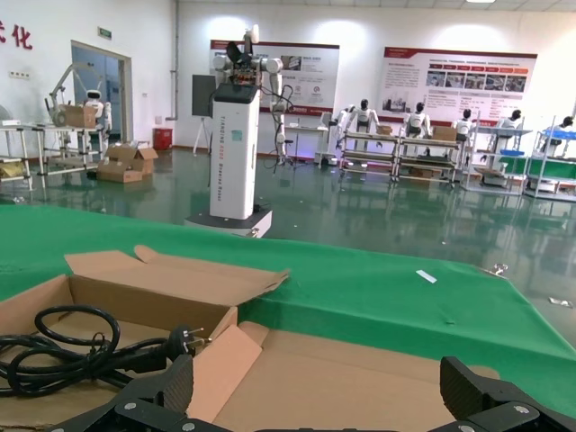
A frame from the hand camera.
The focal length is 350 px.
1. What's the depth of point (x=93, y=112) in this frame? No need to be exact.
Somewhere near 471 centimeters.
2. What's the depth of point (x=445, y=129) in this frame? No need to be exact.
Somewhere near 573 centimeters.
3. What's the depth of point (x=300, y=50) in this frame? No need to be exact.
Somewhere near 608 centimeters.
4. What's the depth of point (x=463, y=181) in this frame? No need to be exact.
Somewhere near 572 centimeters.
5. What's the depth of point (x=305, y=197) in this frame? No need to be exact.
Somewhere near 443 centimeters.
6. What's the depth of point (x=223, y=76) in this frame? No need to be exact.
Somewhere near 261 centimeters.
